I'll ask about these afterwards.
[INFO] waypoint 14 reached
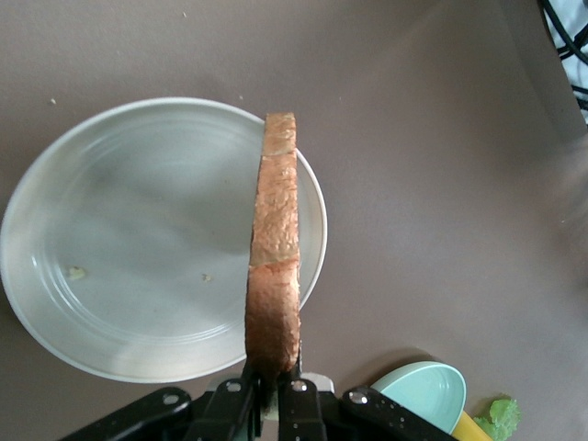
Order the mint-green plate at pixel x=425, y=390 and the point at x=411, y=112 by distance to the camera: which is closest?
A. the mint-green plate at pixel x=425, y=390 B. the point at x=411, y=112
B. the point at x=411, y=112
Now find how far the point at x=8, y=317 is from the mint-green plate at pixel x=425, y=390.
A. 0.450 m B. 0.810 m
A. 0.450 m
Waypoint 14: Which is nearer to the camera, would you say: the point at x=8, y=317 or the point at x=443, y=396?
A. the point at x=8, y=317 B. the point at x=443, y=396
A. the point at x=8, y=317
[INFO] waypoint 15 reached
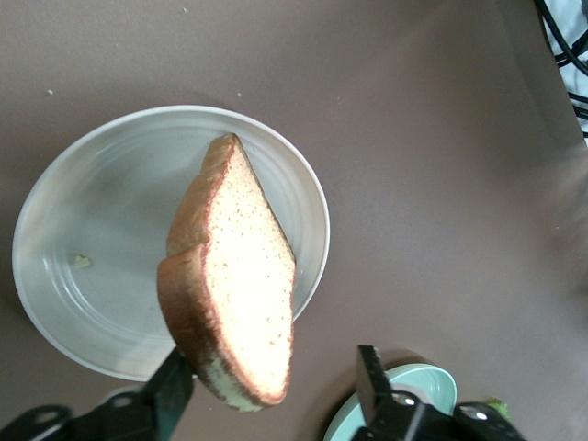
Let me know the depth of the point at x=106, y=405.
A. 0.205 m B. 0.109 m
B. 0.109 m
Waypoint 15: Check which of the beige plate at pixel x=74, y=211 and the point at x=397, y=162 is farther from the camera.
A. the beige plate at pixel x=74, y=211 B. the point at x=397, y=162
B. the point at x=397, y=162
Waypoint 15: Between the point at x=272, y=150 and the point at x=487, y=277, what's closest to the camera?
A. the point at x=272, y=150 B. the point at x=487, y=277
A. the point at x=272, y=150
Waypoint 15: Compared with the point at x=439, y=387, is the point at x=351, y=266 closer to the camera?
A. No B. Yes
B. Yes
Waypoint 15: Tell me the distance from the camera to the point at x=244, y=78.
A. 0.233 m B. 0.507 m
A. 0.233 m
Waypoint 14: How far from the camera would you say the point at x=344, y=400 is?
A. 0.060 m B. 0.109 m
B. 0.109 m
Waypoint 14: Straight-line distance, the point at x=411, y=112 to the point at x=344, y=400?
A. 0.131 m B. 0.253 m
B. 0.253 m
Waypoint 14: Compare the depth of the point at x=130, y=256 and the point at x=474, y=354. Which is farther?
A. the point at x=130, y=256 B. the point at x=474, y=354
B. the point at x=474, y=354
